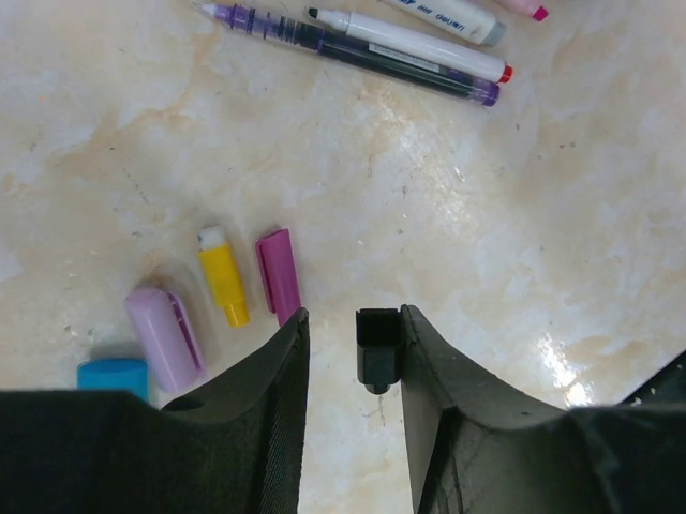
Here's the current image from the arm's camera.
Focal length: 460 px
pixel (74, 375) camera depth (cm) = 19.4
pixel (166, 289) distance from viewpoint (cm) = 19.3
measured depth of pixel (374, 39) (cm) = 17.9
pixel (673, 209) camera depth (cm) = 22.9
